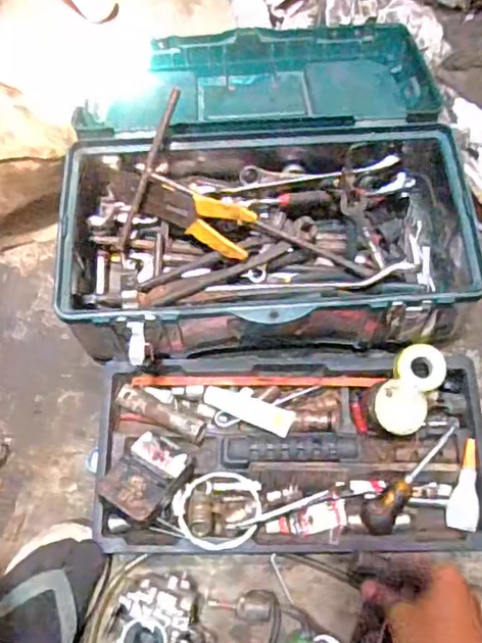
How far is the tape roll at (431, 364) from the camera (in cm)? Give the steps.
Opposite edges: (393, 369), (447, 369)
Physical size ~ 6.2 cm
Size in the image = 447 - 393 = 54 px
Focal length ~ 610 px
Distance = focal length * physical size / size in the image = 610 * 6.2 / 54 = 70.0 cm
